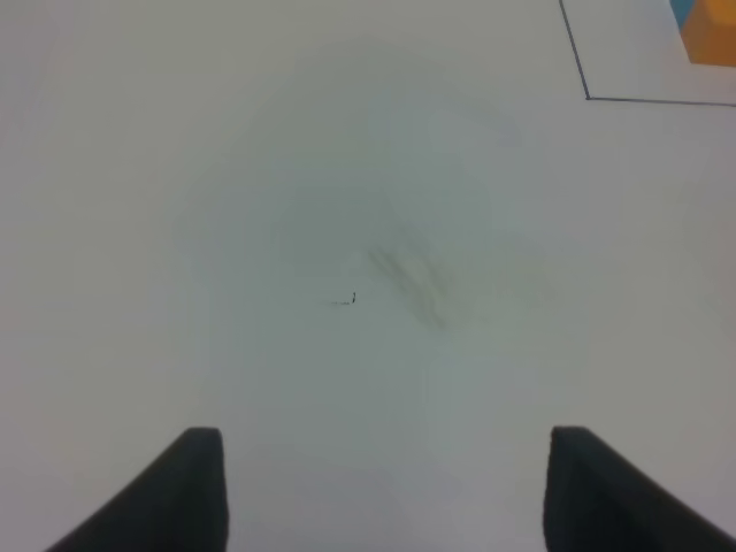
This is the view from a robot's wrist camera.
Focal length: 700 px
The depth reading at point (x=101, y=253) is 39.0 cm.
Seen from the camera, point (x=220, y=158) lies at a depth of 43.6 cm.
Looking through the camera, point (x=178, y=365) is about 35.9 cm away.
